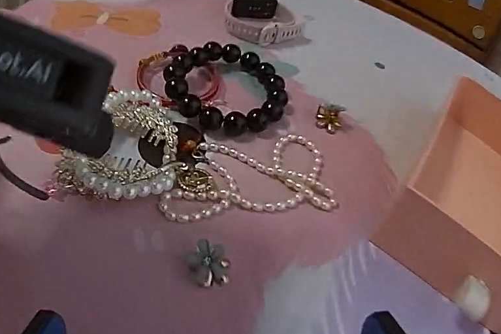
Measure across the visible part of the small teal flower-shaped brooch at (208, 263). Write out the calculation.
True span ≈ 2.3 cm
Opposite edges: (200, 239), (215, 283)
Span in the image = √((215 - 200)² + (283 - 239)²) = 46 px
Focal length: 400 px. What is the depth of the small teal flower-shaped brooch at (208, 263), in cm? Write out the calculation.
Depth = focal length × true span / span in the image = 400 × 2.3 / 46 = 20.0 cm
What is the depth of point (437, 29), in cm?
73.1
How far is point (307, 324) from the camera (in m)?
0.18
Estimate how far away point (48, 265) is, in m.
0.18
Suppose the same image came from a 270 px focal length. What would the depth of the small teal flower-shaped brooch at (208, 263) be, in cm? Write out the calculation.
Depth = focal length × true span / span in the image = 270 × 2.3 / 46 = 13.5 cm
